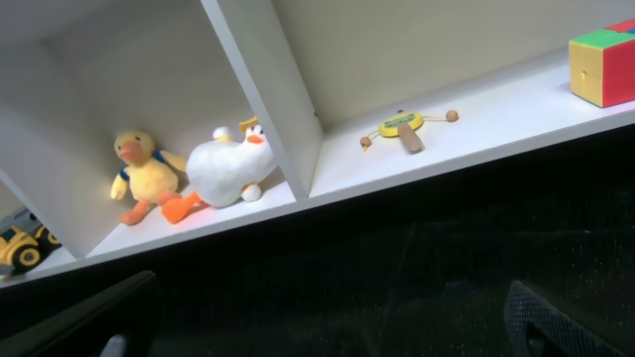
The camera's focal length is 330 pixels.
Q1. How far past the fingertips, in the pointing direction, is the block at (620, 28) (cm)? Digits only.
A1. 23.4

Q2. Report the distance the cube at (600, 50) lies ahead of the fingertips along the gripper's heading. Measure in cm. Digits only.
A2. 20.2

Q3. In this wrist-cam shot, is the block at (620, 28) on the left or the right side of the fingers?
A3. right

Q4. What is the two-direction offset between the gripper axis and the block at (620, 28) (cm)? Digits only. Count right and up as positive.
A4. [25.2, 5.8]

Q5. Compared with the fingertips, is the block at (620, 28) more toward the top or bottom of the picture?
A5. top

